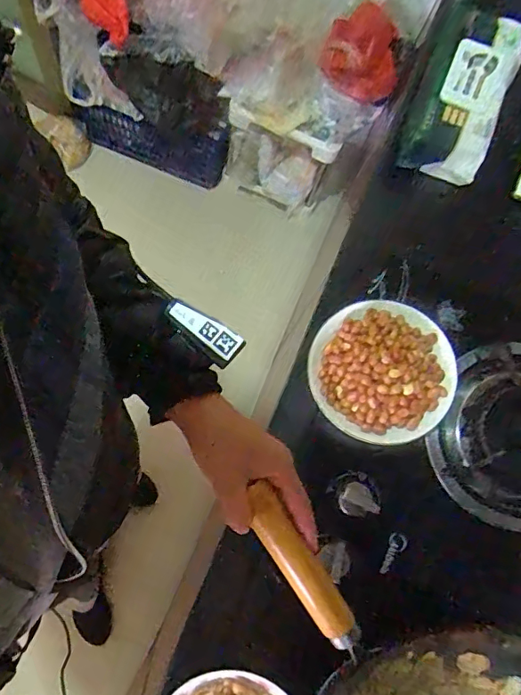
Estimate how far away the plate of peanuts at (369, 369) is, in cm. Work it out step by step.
Endpoints: (306, 372), (458, 372)
True size: about 18.6 cm
Size in pixels = 458 - 306 = 152 px
Focal length: about 510 px
Distance = focal length * true size / size in pixels = 510 * 18.6 / 152 = 62.4 cm
